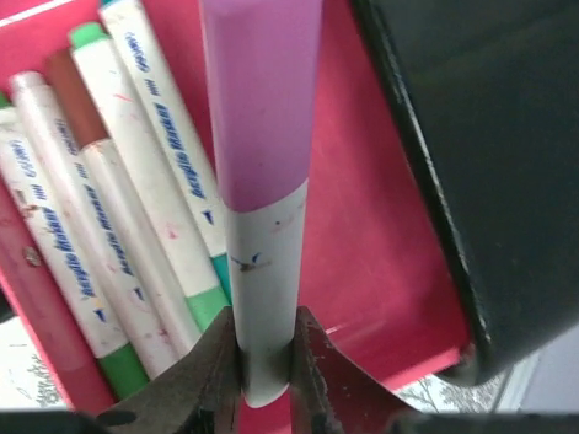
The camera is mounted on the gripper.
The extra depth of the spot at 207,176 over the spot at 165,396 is 97 mm.
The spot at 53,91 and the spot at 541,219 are 156 mm apart.
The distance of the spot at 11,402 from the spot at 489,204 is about 262 mm.
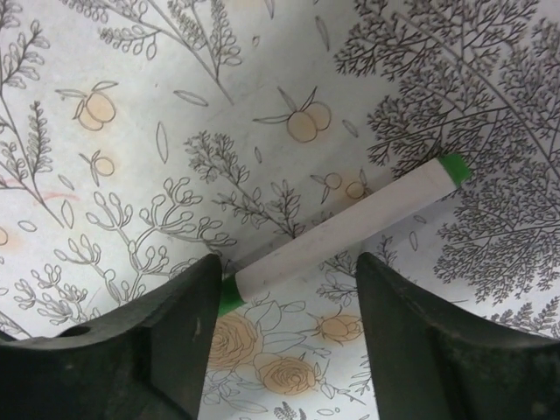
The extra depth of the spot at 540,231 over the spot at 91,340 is 79 mm.
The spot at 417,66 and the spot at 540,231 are 84 mm apart.
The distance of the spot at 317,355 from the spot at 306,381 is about 18 mm.
